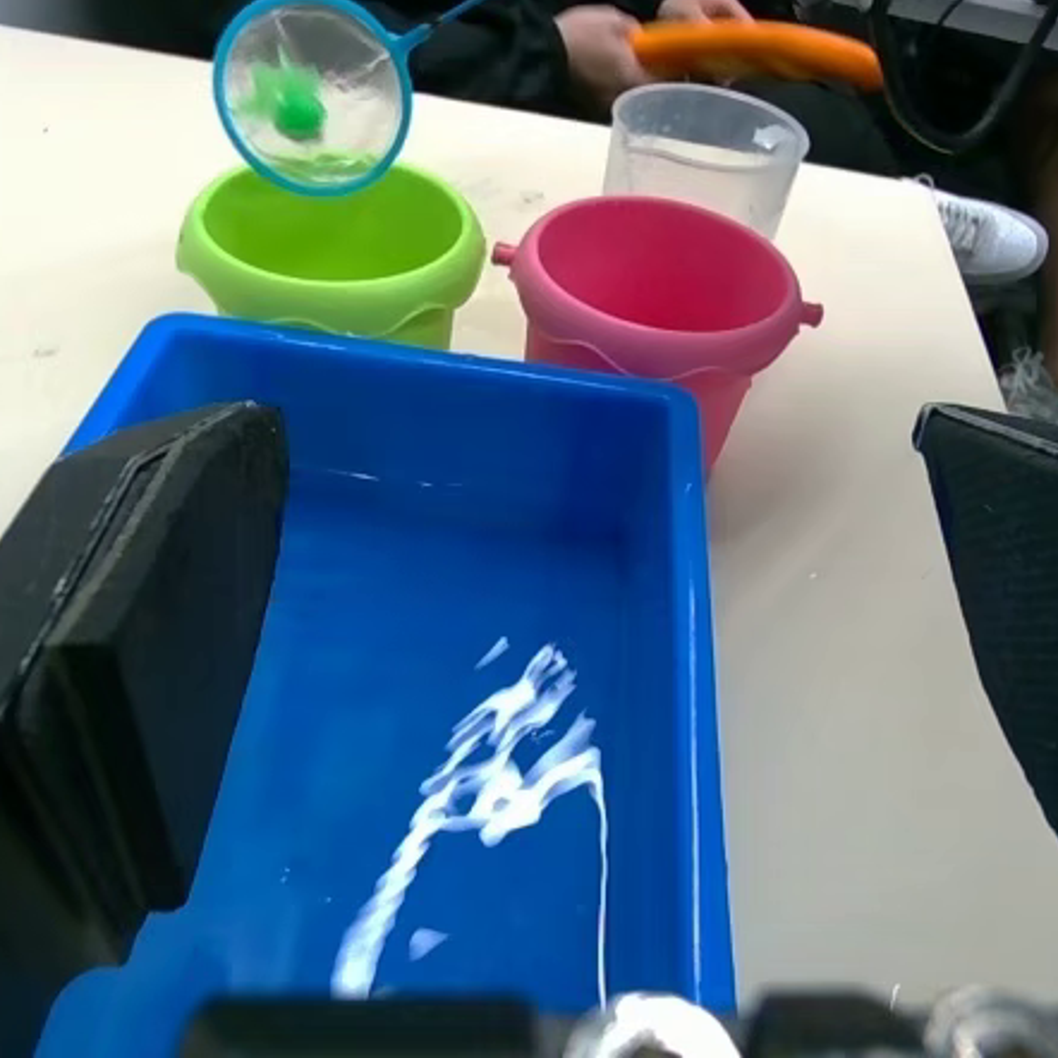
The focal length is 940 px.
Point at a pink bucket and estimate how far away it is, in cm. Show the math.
Location: (637, 286)
Endpoints: (531, 230), (762, 367)
Span in the image = √((762 - 531)² + (367 - 230)²) = 269 px
Actual span ≈ 10.1 cm
Depth = focal length · actual span / span in the image = 940 · 10.1 / 269 = 35.3 cm
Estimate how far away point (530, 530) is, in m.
0.345
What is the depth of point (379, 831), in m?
0.257
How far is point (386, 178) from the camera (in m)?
0.384
